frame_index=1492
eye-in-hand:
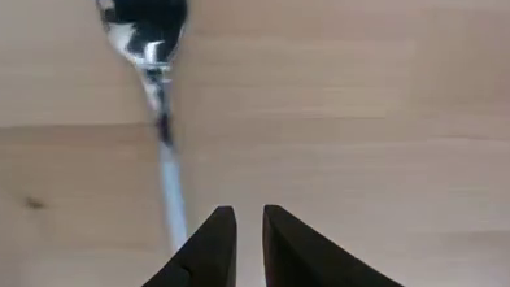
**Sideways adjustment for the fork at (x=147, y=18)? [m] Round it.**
0.03 meters to the left

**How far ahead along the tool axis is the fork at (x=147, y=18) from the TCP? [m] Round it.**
0.04 meters

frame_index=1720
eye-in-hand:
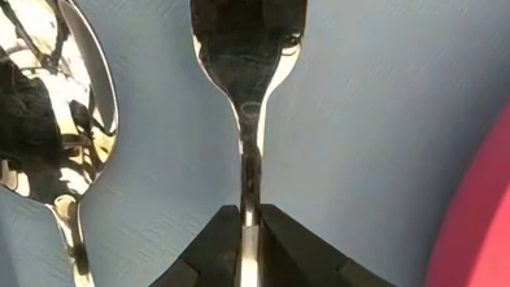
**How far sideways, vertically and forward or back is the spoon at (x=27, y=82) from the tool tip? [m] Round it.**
0.05 meters to the left, then 0.04 meters up, then 0.01 meters back

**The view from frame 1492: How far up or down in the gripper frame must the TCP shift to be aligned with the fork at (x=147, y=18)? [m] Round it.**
0.05 meters up

